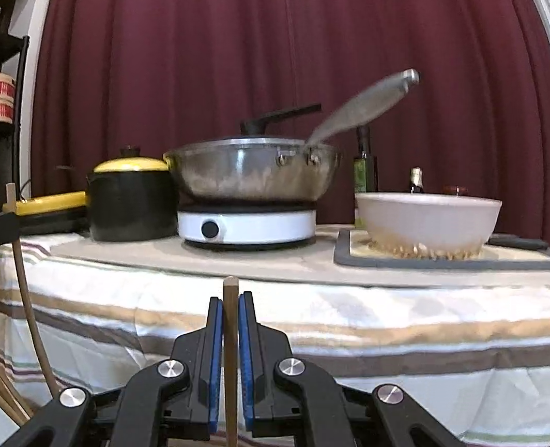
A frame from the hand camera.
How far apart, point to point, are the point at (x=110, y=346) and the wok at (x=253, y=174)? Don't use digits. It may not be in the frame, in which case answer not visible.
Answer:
thirty-three centimetres
